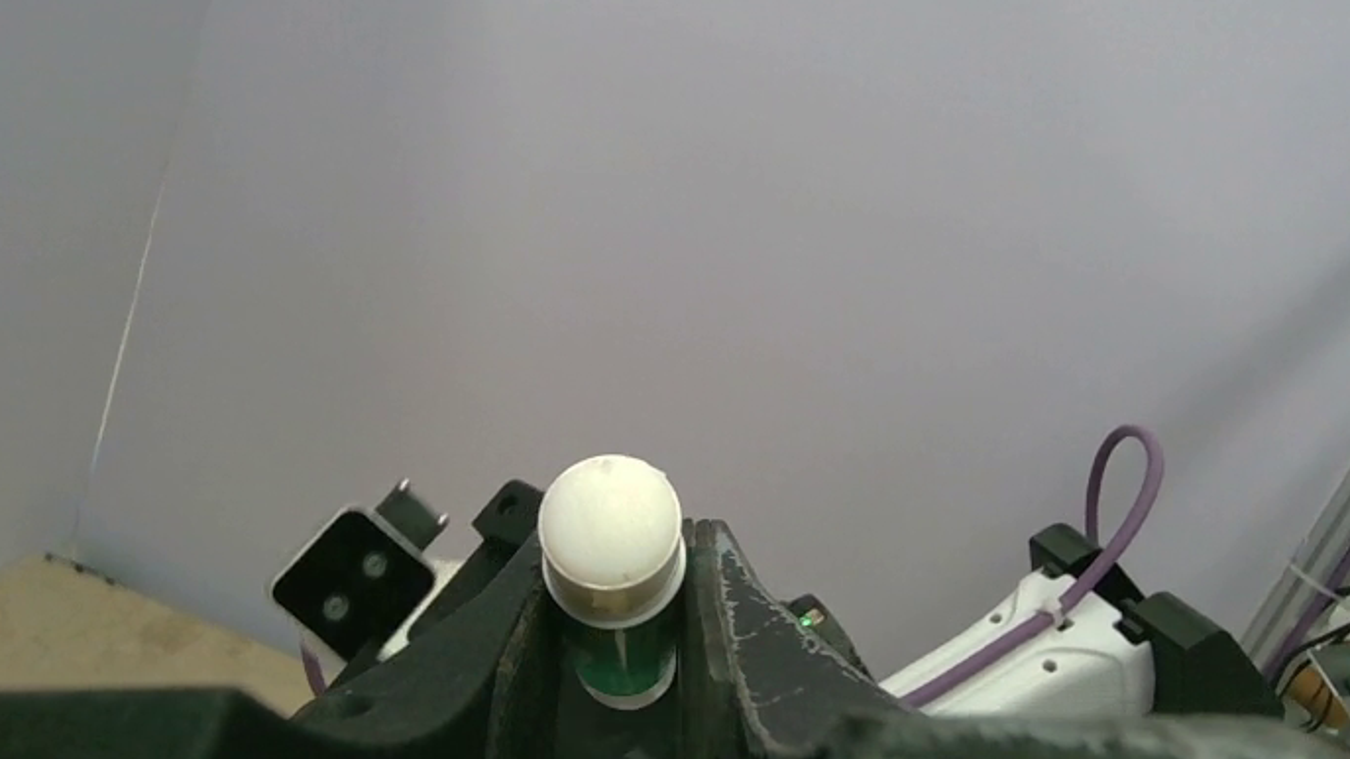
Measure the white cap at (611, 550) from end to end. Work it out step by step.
True span ≈ 2.2 cm
Opposite edges: (603, 455), (619, 625)
Span in pixels = √((619 - 603)² + (625 - 455)²) = 171 px
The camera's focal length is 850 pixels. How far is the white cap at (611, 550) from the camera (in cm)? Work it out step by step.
Depth = focal length · true span / span in pixels = 850 · 2.2 / 171 = 10.9 cm
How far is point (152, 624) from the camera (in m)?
0.727
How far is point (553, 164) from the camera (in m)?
0.689
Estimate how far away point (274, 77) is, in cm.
69.3
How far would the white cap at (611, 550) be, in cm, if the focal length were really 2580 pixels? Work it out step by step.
Depth = focal length · true span / span in pixels = 2580 · 2.2 / 171 = 33.2 cm
